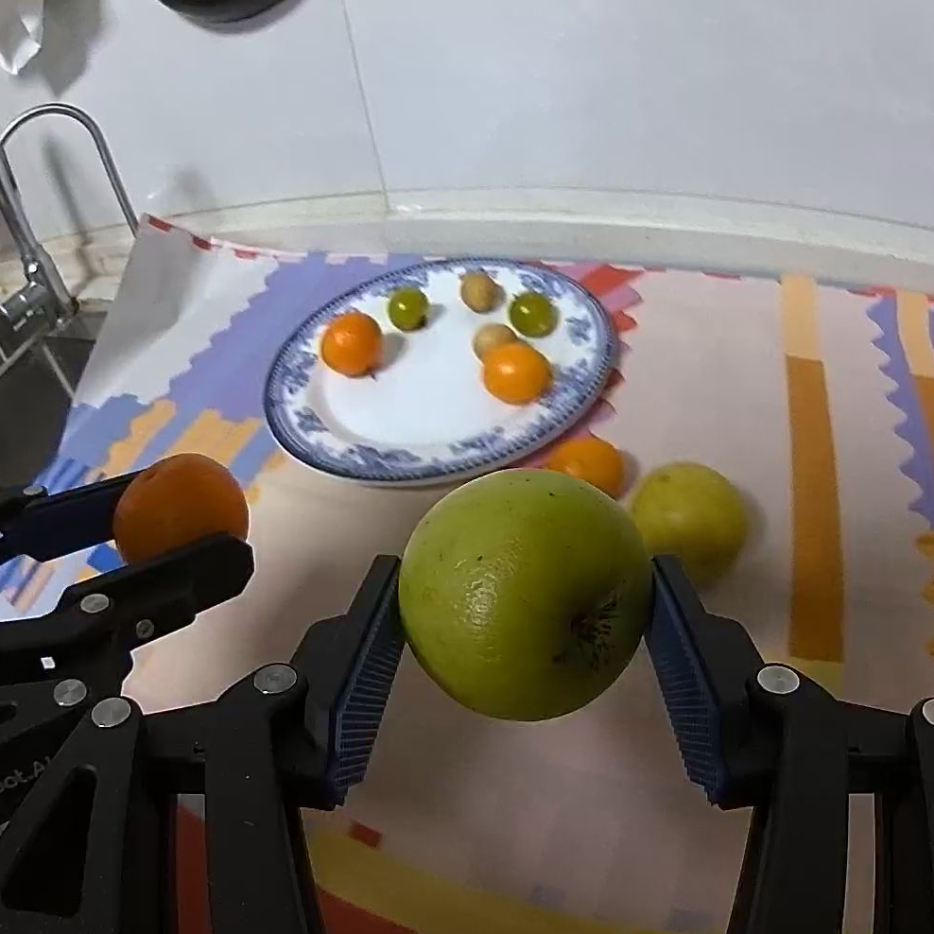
Q: Picture-wise, does getting the big green fruit at (x=525, y=577) to the plate at (x=414, y=423) require moving it down or up?
A: Up.
Q: Looking at the gripper camera image, is the big green fruit at (x=525, y=577) wider than 95 mm? (Y/N)
A: N.
Q: State whether the plate at (x=414, y=423) lies to the right or left of the orange at (x=183, y=500) as seen in the image.
A: Right.
Q: Find the plate at (x=414, y=423) in the image. Is the yellow-green fruit at (x=687, y=509) to the right or left of it?
A: Right.
Q: For the orange at (x=183, y=500) to end up at the big green fruit at (x=525, y=577), does it shift right or left?
A: Right.
Q: Judging by depth from the camera, is the big green fruit at (x=525, y=577) closer or farther than the orange at (x=183, y=500)?
A: Closer.
Q: To get to the orange at (x=183, y=500), which way along the depth axis does the yellow-green fruit at (x=687, y=509) move, closer to the camera or farther from it?
A: Closer.
